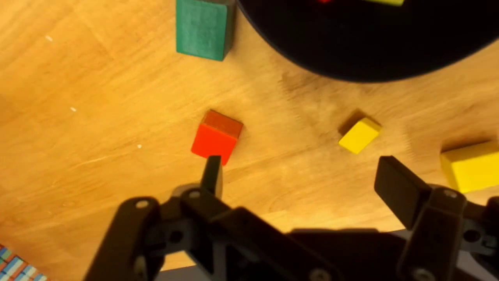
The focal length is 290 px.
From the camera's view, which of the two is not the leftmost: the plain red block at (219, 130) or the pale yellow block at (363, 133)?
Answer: the pale yellow block
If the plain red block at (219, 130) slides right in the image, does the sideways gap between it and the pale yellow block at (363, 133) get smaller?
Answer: yes
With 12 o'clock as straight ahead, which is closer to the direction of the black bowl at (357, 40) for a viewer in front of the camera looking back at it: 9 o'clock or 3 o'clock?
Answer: 9 o'clock
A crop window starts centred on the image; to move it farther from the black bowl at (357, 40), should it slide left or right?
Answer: left
